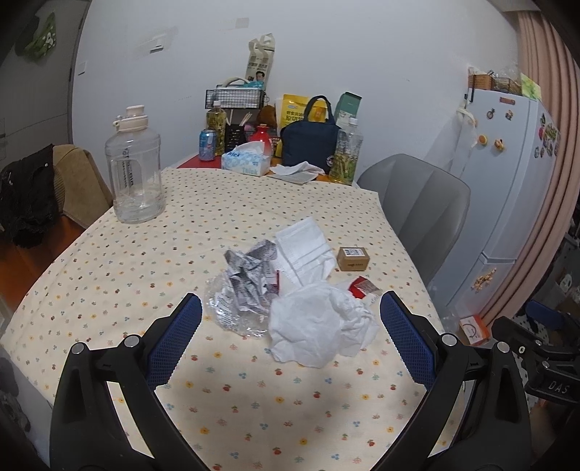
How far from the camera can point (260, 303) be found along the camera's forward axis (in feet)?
0.686

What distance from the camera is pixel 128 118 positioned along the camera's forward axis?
28.6 cm

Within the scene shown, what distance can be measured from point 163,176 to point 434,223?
0.895 m

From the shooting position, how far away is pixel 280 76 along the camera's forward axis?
2.938 ft

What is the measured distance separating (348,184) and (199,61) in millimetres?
981

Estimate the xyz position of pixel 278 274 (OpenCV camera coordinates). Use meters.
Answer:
(-0.014, 0.052, 0.272)

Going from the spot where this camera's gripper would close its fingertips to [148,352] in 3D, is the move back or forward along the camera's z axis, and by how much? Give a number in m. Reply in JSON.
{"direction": "back", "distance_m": 0.071}

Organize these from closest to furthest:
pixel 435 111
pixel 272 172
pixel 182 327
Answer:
pixel 182 327
pixel 272 172
pixel 435 111

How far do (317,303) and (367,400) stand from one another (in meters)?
0.127

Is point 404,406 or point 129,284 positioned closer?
point 404,406

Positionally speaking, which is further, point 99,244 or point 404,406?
point 99,244

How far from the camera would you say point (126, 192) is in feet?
1.127

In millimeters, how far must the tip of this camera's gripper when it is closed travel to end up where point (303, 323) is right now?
94

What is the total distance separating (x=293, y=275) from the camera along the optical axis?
0.278m

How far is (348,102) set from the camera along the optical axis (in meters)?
0.903

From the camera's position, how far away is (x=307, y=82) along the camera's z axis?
35.86 inches

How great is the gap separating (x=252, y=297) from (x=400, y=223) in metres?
0.760

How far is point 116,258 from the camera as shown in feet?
0.930

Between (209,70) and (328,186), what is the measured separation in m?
0.877

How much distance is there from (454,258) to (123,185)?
147.7cm

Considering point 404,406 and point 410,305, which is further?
point 410,305

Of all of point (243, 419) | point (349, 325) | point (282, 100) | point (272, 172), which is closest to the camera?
point (243, 419)

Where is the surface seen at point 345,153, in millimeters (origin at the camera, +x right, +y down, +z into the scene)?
(185, -260, 694)

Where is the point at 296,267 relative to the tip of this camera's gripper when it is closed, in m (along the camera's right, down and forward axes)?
(0.009, 0.011, 0.152)

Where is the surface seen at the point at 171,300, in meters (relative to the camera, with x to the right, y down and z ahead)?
(-0.153, 0.088, 0.250)

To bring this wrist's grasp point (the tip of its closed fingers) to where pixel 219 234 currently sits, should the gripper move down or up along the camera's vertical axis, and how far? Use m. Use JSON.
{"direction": "up", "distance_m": 0.030}

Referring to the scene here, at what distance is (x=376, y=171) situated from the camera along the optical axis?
0.845 meters
